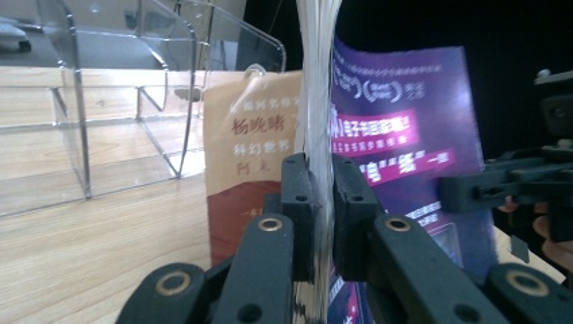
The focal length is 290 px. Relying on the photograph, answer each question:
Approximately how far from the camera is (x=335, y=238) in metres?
0.085

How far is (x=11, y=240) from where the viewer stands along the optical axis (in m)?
0.201

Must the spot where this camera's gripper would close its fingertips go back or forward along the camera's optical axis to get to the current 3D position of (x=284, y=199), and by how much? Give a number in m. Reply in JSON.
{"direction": "back", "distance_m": 0.032}

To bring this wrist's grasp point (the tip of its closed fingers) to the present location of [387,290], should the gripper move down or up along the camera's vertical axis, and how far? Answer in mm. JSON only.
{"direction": "down", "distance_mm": 23}

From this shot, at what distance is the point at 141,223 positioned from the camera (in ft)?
0.799

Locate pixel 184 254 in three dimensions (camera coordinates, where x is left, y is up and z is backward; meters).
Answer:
(0.082, -0.074, -0.233)

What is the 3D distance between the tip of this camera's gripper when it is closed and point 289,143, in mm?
56

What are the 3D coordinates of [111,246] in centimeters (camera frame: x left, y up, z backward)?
(13.2, -6.4, -22.0)

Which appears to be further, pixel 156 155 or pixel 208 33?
pixel 208 33

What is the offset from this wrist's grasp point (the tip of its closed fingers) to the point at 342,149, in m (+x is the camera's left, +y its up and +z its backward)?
(-0.021, 0.015, -0.048)

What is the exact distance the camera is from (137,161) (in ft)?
0.979

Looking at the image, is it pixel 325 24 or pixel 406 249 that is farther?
pixel 325 24

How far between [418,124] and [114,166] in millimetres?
271

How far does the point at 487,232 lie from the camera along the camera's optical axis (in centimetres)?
19.5

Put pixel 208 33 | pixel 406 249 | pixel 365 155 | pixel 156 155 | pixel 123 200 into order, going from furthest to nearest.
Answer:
pixel 208 33
pixel 156 155
pixel 123 200
pixel 365 155
pixel 406 249

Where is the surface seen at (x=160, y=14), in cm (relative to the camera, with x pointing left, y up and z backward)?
(11.4, 13.3, -26.1)

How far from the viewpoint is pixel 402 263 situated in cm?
5.9

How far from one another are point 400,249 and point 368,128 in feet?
0.378

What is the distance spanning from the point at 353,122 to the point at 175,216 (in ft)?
0.591

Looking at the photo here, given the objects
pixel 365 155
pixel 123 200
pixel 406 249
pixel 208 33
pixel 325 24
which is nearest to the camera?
pixel 406 249

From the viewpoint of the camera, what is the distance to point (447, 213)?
0.613 feet

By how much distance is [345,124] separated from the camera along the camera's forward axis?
163 millimetres

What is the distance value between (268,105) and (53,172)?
21.7 centimetres

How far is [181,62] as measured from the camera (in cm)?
24.9

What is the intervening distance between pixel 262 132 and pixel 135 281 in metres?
0.141

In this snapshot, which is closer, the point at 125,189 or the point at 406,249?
the point at 406,249

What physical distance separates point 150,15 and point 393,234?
301mm
